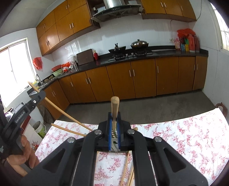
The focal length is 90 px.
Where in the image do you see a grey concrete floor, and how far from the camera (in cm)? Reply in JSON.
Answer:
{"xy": [157, 109], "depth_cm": 125.3}

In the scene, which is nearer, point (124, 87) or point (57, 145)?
point (57, 145)

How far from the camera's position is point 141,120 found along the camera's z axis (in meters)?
1.18

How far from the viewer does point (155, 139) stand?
0.06m

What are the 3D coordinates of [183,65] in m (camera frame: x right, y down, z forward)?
(1.108, -0.440, 1.036)

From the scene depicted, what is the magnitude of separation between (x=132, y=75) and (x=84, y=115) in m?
1.12

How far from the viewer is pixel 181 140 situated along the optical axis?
25.7 cm

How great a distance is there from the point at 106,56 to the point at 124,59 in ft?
2.20

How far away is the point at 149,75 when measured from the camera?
1.26 m

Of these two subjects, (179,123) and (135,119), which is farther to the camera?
(135,119)

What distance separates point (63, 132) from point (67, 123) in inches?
3.37

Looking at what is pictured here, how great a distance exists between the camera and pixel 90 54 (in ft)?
5.72

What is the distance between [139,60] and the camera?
46.35 inches

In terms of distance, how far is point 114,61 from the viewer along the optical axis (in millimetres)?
1259

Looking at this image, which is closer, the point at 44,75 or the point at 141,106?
the point at 141,106

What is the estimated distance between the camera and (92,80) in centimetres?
148.6

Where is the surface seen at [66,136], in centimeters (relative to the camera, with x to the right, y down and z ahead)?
(-28.8, 25.9, 42.5)

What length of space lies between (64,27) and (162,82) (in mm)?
2098
